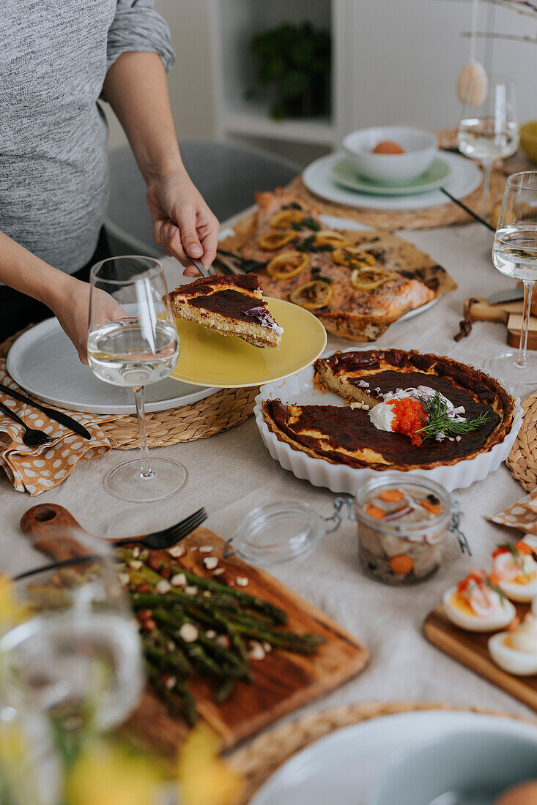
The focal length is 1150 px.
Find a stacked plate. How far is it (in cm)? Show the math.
Position in the image: (386, 193)
Endpoints: (305, 184), (480, 182)
Span in pixels = sqrt((480 - 305)^2 + (184 - 182)^2) = 175 px
Real span ≈ 28.0 cm
Depth = focal length * real span / span in pixels = 1150 * 28.0 / 175 = 184.0 cm
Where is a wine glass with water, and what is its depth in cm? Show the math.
Position in the image: (134, 360)
Endpoints: (124, 258), (149, 500)
Span in pixels = sqrt((149 - 124)^2 + (500 - 258)^2) = 243 px
Real span ≈ 22.9 cm
Depth = focal length * real span / span in pixels = 1150 * 22.9 / 243 = 108.4 cm
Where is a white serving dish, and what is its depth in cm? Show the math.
Position in the image: (358, 476)
Endpoints: (256, 420), (496, 468)
Span in pixels = sqrt((496 - 256)^2 + (468 - 420)^2) = 245 px
Real span ≈ 24.3 cm
Depth = focal length * real span / span in pixels = 1150 * 24.3 / 245 = 114.1 cm
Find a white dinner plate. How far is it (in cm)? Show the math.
Position in the image: (78, 381)
Endpoints: (7, 354), (214, 393)
Span in pixels = sqrt((214 - 7)^2 + (393 - 354)^2) = 211 px
Real span ≈ 24.2 cm
Depth = focal length * real span / span in pixels = 1150 * 24.2 / 211 = 131.9 cm
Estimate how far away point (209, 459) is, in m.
1.228
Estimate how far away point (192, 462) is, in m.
1.225
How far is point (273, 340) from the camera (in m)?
1.264
